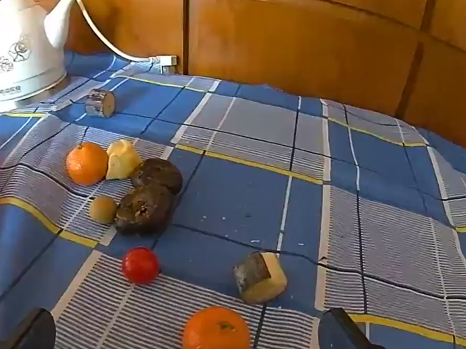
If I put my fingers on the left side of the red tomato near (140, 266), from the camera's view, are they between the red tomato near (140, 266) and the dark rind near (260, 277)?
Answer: no
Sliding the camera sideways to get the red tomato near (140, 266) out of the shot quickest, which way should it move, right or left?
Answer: right
